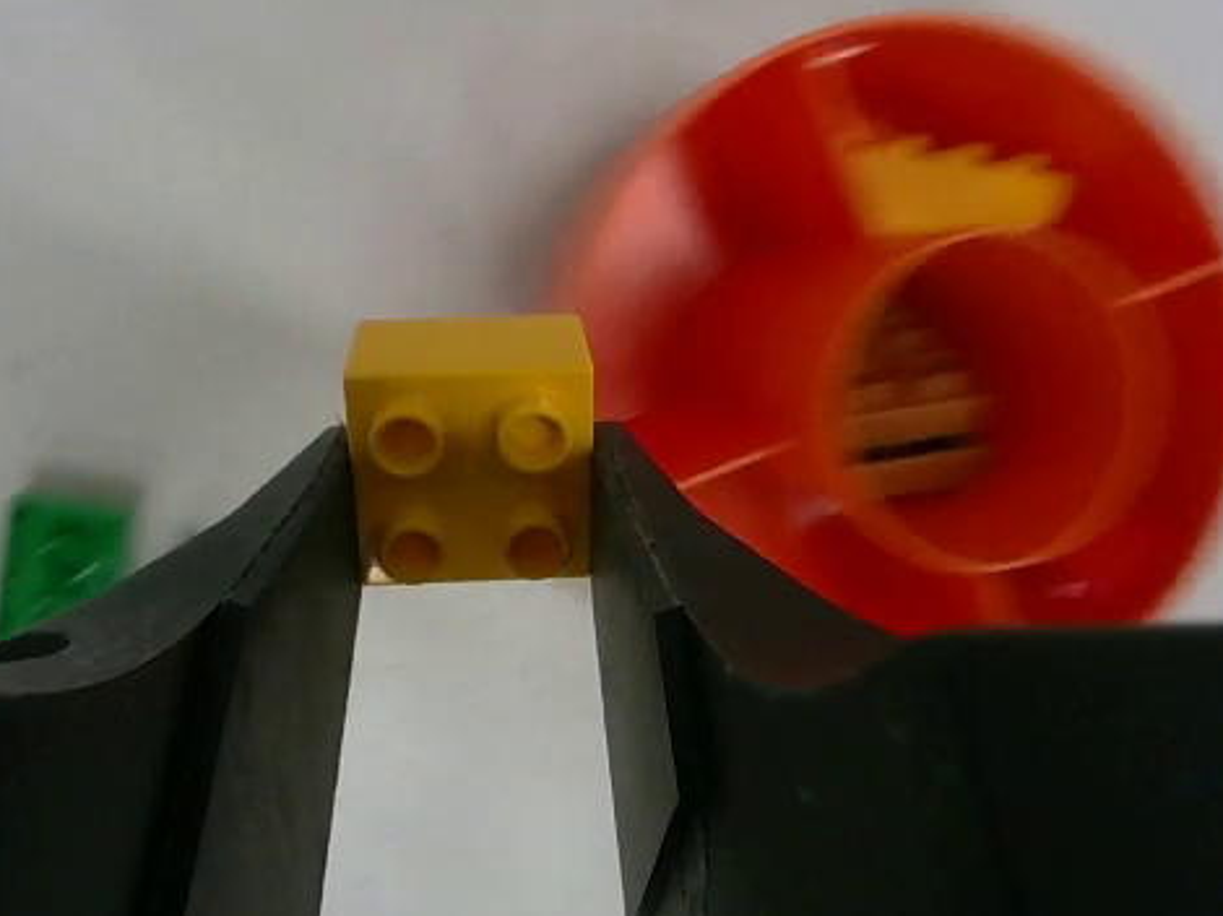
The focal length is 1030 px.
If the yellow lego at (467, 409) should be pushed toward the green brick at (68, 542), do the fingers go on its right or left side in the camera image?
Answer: right
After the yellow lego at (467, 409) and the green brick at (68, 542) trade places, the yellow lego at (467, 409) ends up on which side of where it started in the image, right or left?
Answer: left
